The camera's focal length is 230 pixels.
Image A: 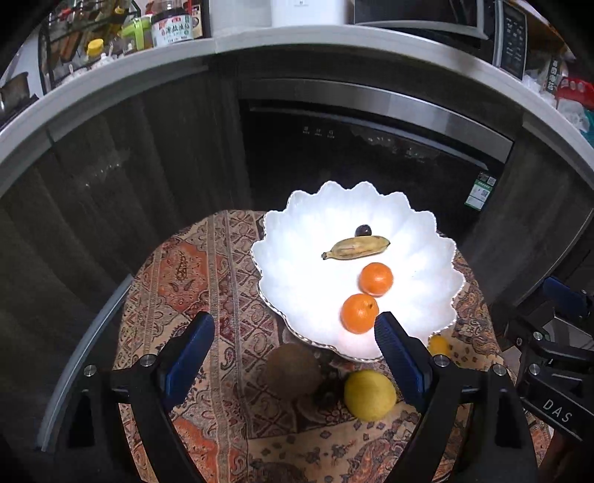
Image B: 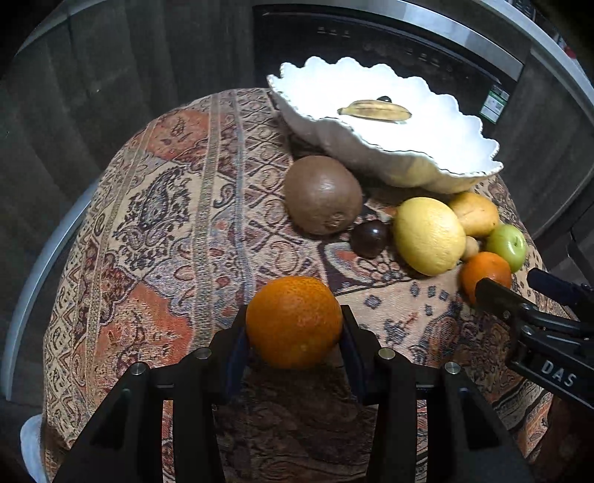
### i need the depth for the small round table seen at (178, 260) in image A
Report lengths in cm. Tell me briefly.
35.5 cm or so.

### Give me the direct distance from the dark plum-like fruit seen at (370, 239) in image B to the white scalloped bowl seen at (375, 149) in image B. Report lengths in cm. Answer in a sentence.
They're about 6.6 cm apart.

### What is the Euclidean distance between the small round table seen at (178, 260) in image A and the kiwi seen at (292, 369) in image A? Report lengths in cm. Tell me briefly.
About 26.7 cm apart.

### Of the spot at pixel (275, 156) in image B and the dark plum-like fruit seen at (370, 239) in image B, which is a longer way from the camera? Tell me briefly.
Looks like the spot at pixel (275, 156) in image B.

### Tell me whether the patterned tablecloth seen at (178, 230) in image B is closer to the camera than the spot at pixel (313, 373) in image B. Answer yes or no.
No

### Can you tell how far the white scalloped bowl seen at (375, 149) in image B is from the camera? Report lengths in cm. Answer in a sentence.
The white scalloped bowl seen at (375, 149) in image B sits about 14.5 cm away.

